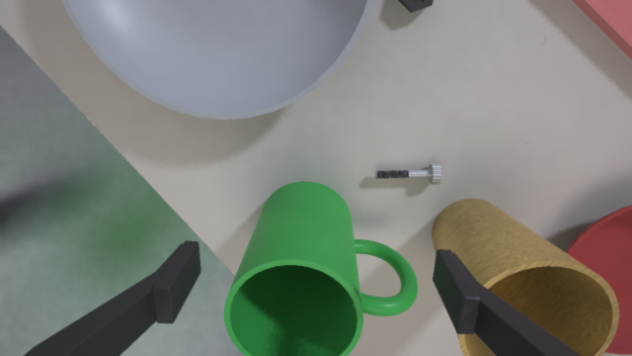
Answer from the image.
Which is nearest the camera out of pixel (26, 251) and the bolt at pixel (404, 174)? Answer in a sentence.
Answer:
The bolt at pixel (404, 174) is closer.
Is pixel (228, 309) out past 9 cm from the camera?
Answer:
Yes.
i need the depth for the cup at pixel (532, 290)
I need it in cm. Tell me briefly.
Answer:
Around 24.5 cm.
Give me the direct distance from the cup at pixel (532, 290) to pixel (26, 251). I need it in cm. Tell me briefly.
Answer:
Close to 161.9 cm.
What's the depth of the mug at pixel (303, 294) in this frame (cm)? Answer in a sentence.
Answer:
The depth is 26.2 cm.
